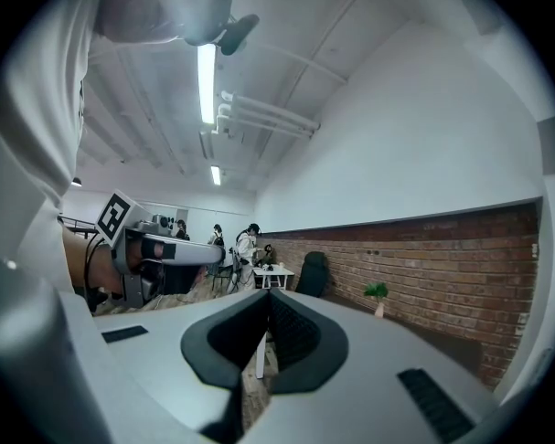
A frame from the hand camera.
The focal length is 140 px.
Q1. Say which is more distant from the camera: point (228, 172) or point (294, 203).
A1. point (228, 172)

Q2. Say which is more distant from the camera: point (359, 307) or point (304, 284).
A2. point (304, 284)

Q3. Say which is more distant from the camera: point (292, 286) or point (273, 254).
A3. point (273, 254)

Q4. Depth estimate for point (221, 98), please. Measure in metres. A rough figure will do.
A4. 1.4

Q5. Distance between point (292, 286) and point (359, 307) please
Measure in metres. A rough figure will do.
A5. 1.3

